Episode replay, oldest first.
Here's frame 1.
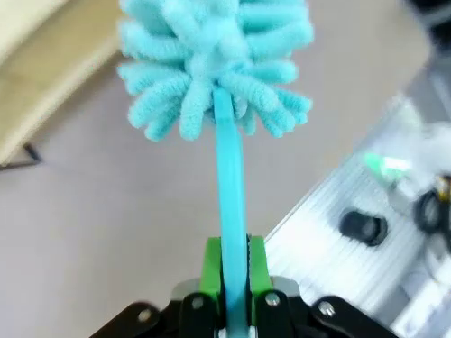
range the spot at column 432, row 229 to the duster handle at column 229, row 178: 101.6 centimetres
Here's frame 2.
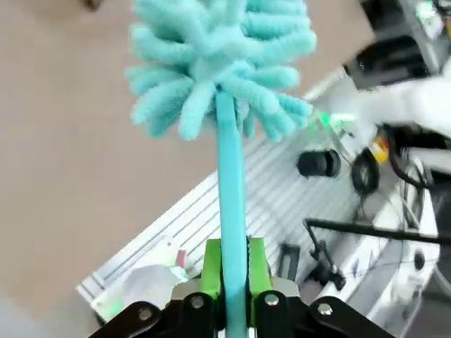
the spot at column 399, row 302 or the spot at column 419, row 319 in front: the spot at column 399, row 302
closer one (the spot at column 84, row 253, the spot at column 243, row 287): the spot at column 243, row 287
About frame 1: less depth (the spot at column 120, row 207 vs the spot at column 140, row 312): the spot at column 140, row 312
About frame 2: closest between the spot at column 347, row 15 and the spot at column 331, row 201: the spot at column 347, row 15
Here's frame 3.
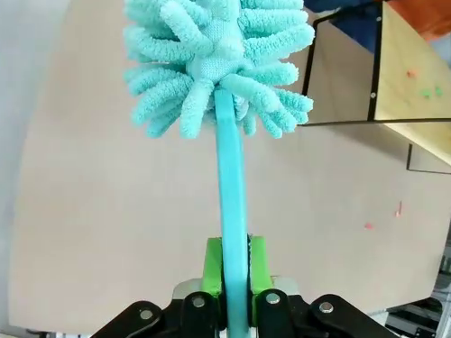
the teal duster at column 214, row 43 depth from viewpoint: 10.9 centimetres
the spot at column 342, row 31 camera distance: 60.9 centimetres
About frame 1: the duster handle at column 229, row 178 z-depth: 11.6 centimetres
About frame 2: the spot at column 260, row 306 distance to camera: 10.2 centimetres
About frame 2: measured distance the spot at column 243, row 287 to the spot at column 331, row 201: 100.0 centimetres
